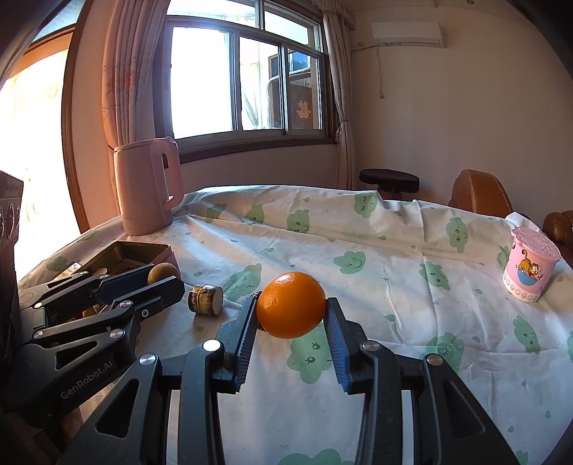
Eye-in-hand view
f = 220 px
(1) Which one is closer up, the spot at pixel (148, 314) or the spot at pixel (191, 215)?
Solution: The spot at pixel (148, 314)
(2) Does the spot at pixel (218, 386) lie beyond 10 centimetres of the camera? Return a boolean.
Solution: False
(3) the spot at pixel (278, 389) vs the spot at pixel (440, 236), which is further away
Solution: The spot at pixel (440, 236)
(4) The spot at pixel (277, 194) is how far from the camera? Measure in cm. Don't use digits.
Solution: Forty-three centimetres
